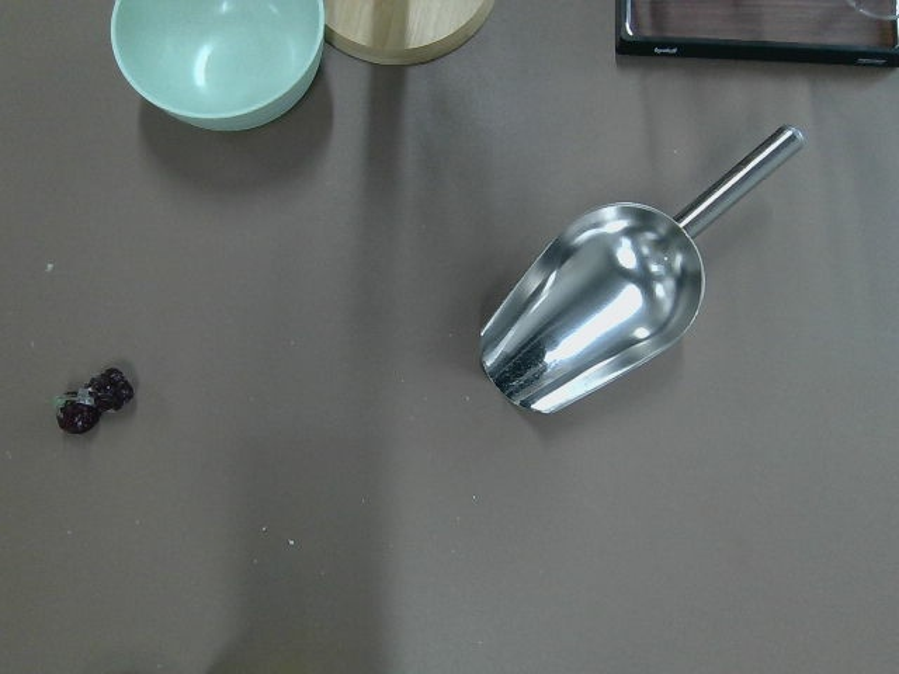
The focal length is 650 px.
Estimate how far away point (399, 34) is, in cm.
45.9
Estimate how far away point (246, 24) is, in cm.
45.8
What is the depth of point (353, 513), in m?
0.412
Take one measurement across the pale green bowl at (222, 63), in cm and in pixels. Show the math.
Physical size ≈ 12.3 cm
Opposite edges: (118, 65), (318, 65)
Apparent size = 318 − 118 = 200 px
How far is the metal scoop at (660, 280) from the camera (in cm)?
40.3
